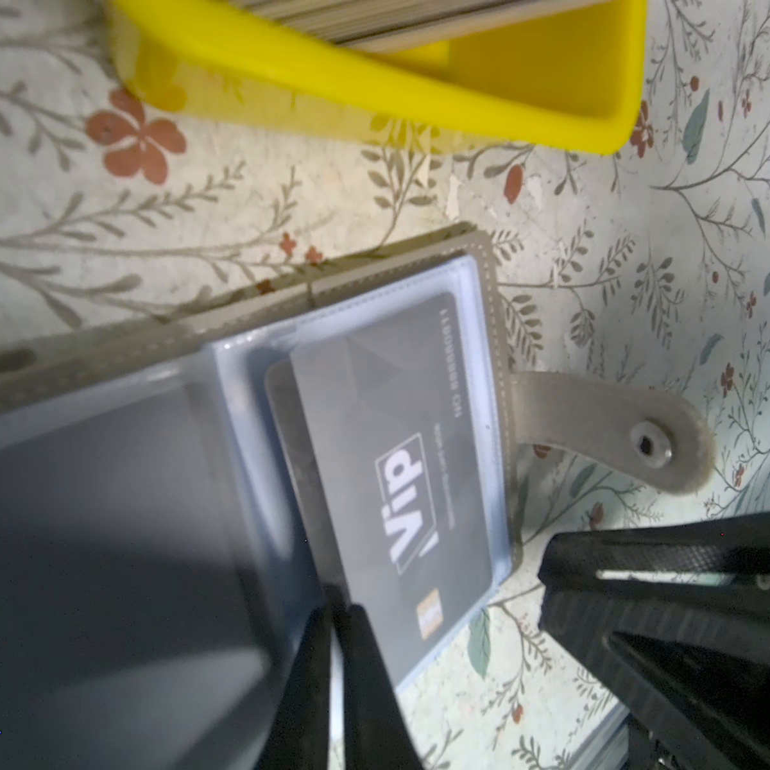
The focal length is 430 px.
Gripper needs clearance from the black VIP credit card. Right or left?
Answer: left
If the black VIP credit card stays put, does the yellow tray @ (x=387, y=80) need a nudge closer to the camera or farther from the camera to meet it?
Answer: farther
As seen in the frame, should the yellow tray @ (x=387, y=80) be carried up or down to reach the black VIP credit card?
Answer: down
